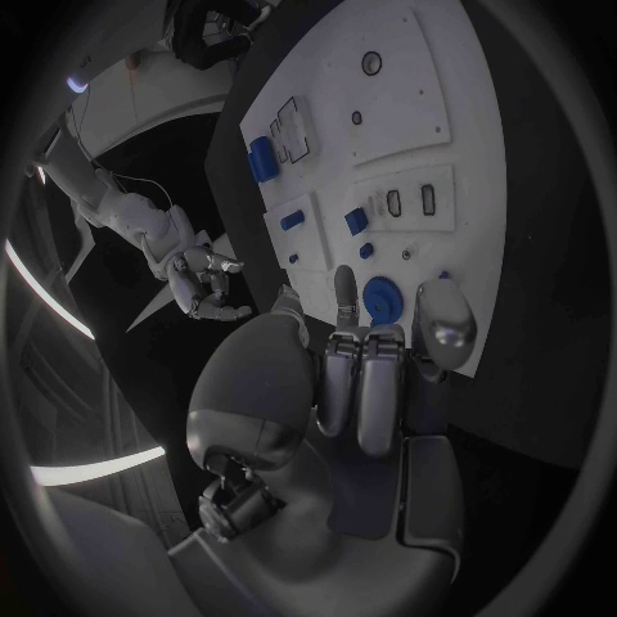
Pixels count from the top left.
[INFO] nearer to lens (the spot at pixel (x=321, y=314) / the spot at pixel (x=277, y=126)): The spot at pixel (x=277, y=126)
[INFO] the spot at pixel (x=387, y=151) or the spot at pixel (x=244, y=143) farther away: The spot at pixel (x=244, y=143)
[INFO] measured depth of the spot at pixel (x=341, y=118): 147 mm
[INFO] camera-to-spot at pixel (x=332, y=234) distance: 249 mm
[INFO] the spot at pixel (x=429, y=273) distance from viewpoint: 169 mm
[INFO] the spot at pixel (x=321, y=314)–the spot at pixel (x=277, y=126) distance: 277 mm
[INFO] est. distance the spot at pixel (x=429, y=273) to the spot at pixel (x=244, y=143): 378 mm
